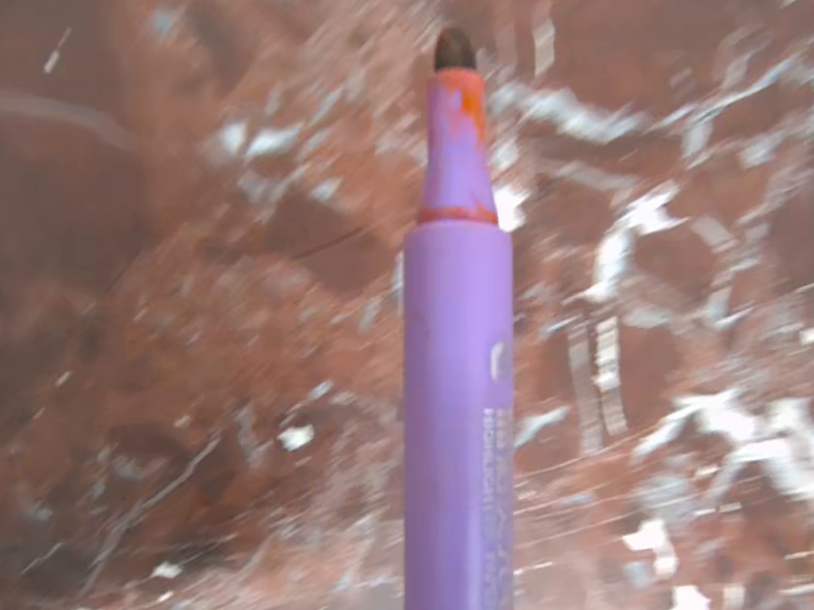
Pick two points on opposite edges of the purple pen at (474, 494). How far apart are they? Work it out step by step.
Physical size ≈ 1.3 cm
Edge pixels: (406, 494), (512, 494)
Size in the image = 512 − 406 = 106 px
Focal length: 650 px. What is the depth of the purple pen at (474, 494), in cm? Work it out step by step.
Distance = focal length × physical size ÷ size in the image = 650 × 1.3 ÷ 106 = 8.0 cm
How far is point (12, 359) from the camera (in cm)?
14.9
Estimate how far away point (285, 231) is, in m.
0.17
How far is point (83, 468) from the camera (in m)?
0.15
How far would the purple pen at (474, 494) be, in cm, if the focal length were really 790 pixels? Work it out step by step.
Distance = focal length × physical size ÷ size in the image = 790 × 1.3 ÷ 106 = 9.7 cm
